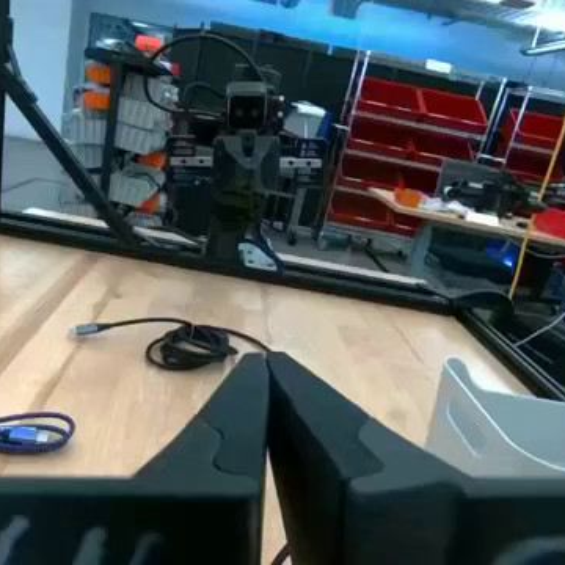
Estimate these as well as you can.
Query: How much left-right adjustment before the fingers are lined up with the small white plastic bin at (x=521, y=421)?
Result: Best guess: 24.2 cm to the right.
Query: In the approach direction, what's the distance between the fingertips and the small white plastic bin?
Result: 24.9 cm ahead.
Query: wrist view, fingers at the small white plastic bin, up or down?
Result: Down, in the camera frame.
